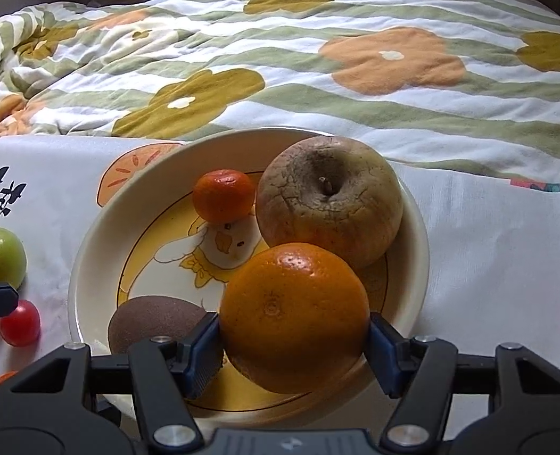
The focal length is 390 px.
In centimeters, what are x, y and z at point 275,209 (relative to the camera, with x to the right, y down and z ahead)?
(-0.2, -0.8, 17.9)

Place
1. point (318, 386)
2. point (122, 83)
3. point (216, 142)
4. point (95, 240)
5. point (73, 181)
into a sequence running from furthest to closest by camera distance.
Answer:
1. point (122, 83)
2. point (73, 181)
3. point (216, 142)
4. point (95, 240)
5. point (318, 386)

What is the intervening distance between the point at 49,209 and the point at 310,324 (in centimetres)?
28.9

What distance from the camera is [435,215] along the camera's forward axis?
234mm

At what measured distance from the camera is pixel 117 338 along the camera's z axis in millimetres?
178

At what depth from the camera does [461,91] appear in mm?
598

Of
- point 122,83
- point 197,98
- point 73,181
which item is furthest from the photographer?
point 122,83

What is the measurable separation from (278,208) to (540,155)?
47.5 centimetres

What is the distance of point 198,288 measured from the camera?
22.5cm

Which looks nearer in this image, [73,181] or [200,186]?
[200,186]

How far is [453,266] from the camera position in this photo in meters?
0.21

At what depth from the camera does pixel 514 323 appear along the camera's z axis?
0.588 feet

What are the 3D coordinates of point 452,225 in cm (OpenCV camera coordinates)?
(10.5, -0.1, 22.7)

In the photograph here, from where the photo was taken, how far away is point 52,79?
0.97m

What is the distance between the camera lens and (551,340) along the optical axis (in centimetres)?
16.6

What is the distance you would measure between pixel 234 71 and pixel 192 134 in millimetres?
212

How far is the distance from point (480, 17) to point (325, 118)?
54.3 cm

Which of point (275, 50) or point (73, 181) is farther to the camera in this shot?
point (275, 50)

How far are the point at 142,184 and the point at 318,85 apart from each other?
1.575 feet

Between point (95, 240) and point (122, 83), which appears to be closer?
point (95, 240)

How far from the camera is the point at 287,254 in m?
0.13

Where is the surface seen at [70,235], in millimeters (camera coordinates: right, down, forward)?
(-166, 6, 282)

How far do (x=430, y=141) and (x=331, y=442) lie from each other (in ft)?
1.78
